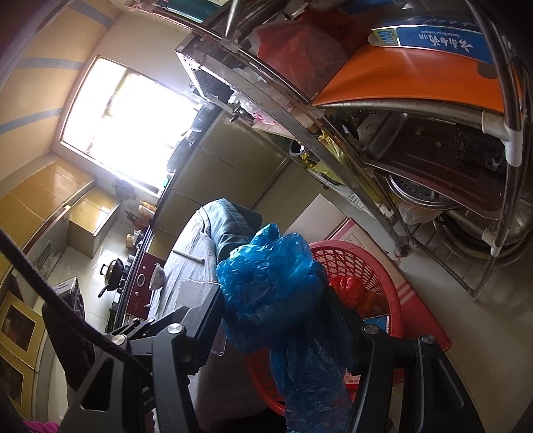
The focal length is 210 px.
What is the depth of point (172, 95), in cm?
161.4
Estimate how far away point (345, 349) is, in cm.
7.4
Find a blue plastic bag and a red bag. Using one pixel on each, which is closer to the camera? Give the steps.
Blue plastic bag: pixel (270, 280), depth ≈ 10.2 cm
Red bag: pixel (320, 62), depth ≈ 30.7 cm
Compare the depths: 10.2 < 30.7
Closer to the camera: blue plastic bag
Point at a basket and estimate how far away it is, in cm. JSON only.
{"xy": [341, 257], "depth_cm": 27.1}
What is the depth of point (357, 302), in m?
0.277
